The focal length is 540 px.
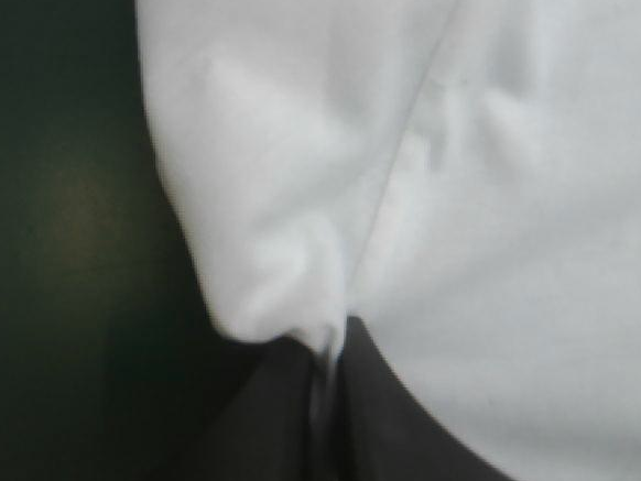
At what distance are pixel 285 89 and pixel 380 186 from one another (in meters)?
0.028

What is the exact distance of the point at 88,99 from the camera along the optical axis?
106 mm

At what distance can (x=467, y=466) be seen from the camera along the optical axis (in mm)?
67

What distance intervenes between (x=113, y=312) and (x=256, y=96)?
0.175 ft

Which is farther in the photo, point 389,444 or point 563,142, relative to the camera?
point 563,142

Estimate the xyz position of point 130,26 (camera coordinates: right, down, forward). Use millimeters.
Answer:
(-37, -41, 104)

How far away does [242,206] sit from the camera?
109 mm

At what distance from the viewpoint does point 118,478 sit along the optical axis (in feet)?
0.398

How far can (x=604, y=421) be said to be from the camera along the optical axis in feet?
0.401

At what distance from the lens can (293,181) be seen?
110 mm

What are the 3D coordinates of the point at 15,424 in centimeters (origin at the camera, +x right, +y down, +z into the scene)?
(-6.4, 3.9, 11.9)

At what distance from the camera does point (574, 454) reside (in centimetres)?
12.4

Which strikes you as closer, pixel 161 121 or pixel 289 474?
pixel 289 474

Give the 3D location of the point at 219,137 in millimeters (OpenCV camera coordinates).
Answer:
(-20, -21, 108)

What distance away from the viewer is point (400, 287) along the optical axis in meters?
0.114

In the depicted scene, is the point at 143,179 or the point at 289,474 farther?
the point at 143,179

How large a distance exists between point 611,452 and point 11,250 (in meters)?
0.135

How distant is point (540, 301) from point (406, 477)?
68 mm

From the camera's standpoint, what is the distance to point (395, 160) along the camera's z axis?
0.115m

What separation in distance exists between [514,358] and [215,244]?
2.68 inches
